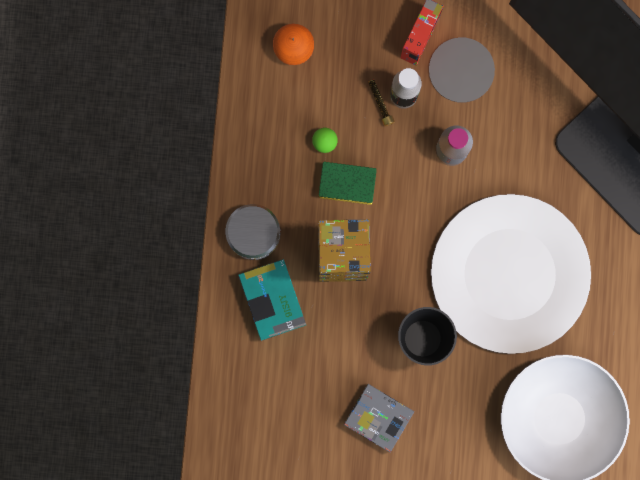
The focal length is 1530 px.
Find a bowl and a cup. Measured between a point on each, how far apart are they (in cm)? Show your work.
Bowl: at (565, 418), depth ~ 237.9 cm
Cup: at (427, 336), depth ~ 239.1 cm
Offset in the image plane ~ 24.9 cm
Depth offset = 239.1 - 237.9 = 1.2 cm
Straight-line distance = sqrt(offset in the image plane**2 + depth offset**2) = sqrt(24.9**2 + 1.2**2) = 24.9 cm
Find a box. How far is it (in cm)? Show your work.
Location: (344, 250)
Edges: (319, 251), (369, 249)
Apparent size = sqrt((369 - 319)**2 + (251 - 249)**2) = 50 px
Real size ~ 7.3 cm
Depth = focal length * real size / apparent size = 1530 * 7.3 / 50 = 223.4 cm
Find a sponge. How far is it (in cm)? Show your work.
Location: (347, 183)
Edges: (321, 179), (374, 186)
Apparent size = sqrt((374 - 321)**2 + (186 - 179)**2) = 53 px
Real size ~ 8.3 cm
Depth = focal length * real size / apparent size = 1530 * 8.3 / 53 = 239.6 cm
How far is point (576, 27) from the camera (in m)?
2.162
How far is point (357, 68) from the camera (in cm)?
243.8
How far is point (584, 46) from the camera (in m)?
2.197
